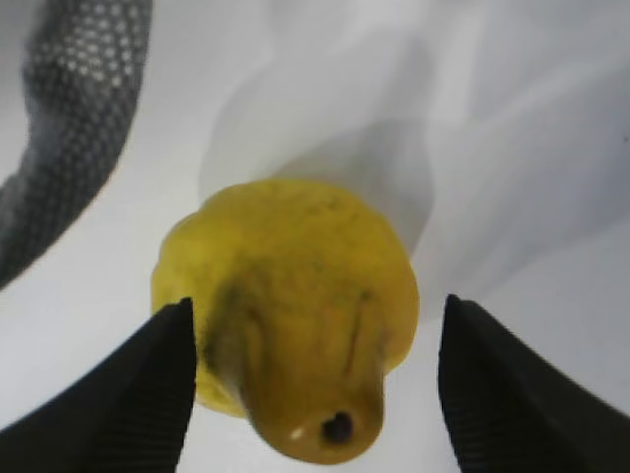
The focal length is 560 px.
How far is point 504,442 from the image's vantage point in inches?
3.45

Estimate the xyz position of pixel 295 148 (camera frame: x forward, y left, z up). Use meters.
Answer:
(0.193, 0.007, 0.030)

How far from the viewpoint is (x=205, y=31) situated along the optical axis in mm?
189

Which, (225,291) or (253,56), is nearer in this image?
(225,291)

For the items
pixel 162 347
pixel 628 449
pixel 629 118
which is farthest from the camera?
pixel 629 118

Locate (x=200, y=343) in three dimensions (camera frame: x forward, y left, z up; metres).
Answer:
(0.134, 0.027, -0.025)

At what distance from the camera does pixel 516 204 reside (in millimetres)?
189

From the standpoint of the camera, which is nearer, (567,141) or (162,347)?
(162,347)

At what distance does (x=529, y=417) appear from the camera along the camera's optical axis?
0.08m

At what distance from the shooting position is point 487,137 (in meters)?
0.19

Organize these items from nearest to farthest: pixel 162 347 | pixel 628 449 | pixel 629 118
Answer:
pixel 628 449 < pixel 162 347 < pixel 629 118

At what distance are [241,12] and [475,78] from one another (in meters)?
0.08

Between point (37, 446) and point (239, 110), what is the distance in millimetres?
140

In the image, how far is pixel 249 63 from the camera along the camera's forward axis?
0.625ft

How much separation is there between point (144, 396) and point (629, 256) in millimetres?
166

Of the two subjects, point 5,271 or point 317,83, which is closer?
point 5,271

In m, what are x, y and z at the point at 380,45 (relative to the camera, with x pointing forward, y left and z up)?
(0.185, -0.022, 0.063)

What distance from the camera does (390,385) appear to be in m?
0.21

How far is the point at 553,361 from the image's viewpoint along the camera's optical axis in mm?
201

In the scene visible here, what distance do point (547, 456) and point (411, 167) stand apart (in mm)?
130

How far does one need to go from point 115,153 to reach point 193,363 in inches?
1.95

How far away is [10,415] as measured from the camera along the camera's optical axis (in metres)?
0.23

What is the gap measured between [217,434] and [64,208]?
0.15 meters
